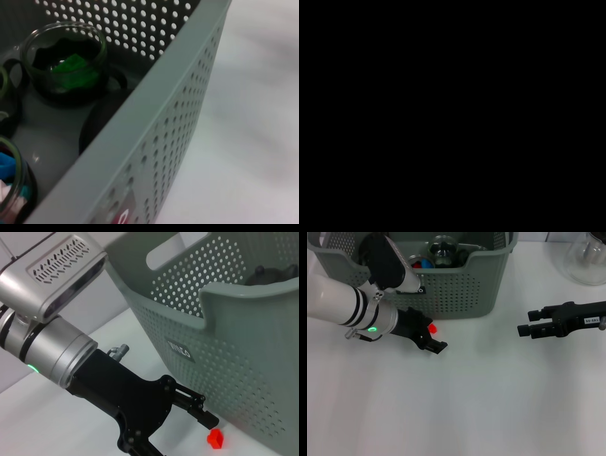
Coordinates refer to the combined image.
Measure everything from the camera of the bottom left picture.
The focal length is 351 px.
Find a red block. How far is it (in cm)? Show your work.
Location: (214, 439)
Opposite edges: (215, 429), (215, 449)
Apparent size = 449 - 429 = 20 px
Physical size ≈ 2.2 cm
Depth = focal length * physical size / apparent size = 351 * 2.2 / 20 = 38.6 cm
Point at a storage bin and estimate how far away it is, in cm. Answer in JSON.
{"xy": [297, 377], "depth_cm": 21.9}
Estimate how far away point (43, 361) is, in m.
0.300
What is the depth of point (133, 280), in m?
0.477
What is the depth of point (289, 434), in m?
0.277
